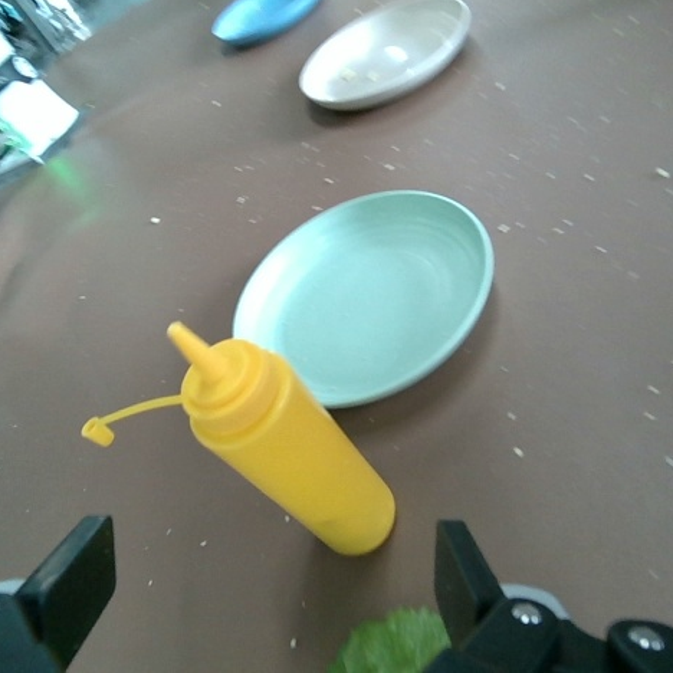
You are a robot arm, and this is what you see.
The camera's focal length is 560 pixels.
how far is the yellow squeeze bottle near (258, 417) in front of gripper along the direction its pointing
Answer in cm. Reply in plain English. The approach depth from the fingertips to the yellow squeeze bottle near (258, 417) is about 5.1 centimeters.
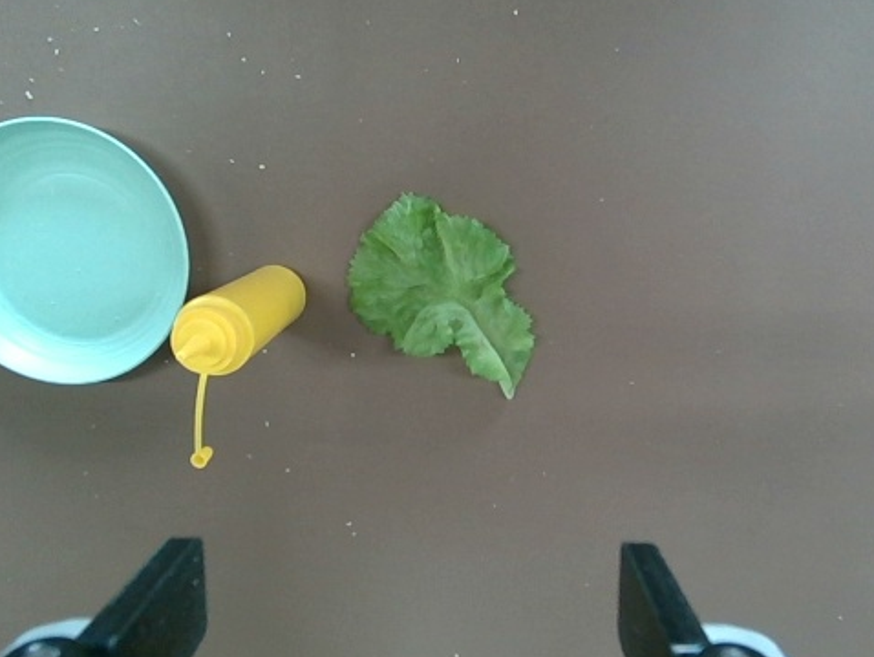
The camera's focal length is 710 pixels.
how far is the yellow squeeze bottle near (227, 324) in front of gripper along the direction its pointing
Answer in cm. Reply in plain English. The approach depth from the fingertips to the yellow squeeze bottle near (227, 324) is about 23.9 centimeters.
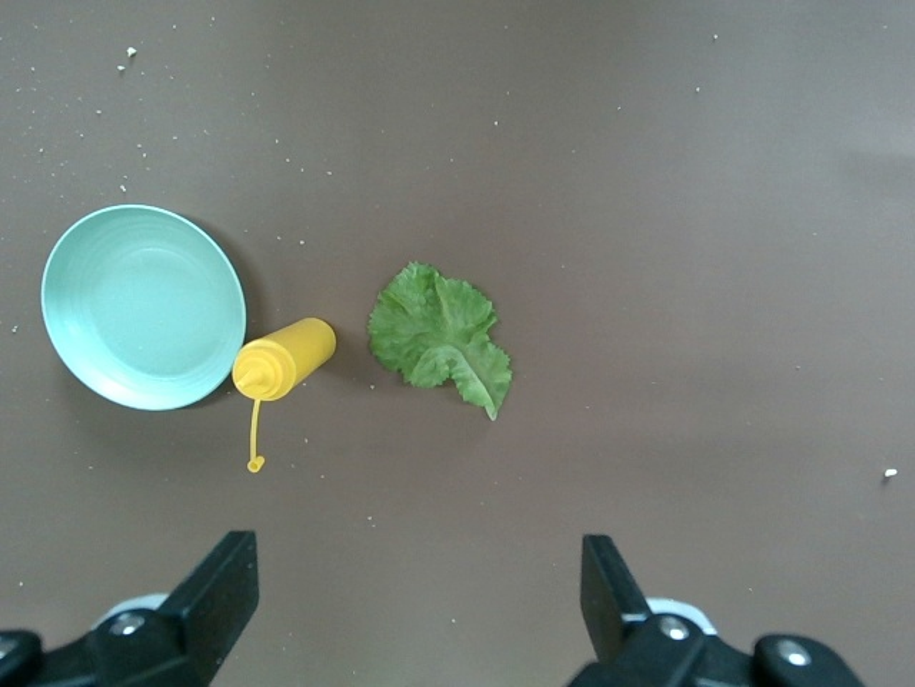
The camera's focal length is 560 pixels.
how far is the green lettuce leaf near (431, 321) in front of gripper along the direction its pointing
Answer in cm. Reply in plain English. The approach depth from the fingertips to the green lettuce leaf near (431, 321) is about 38.5 centimeters.
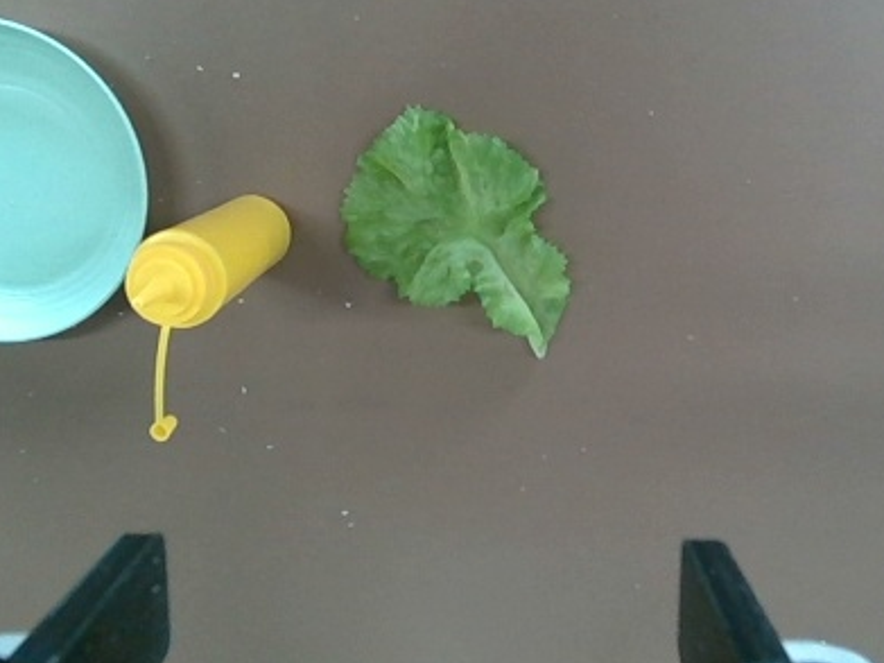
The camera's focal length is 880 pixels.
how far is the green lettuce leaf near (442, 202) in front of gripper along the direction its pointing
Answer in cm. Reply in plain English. The approach depth from the fingertips to the green lettuce leaf near (442, 202) is about 38.2 centimeters.
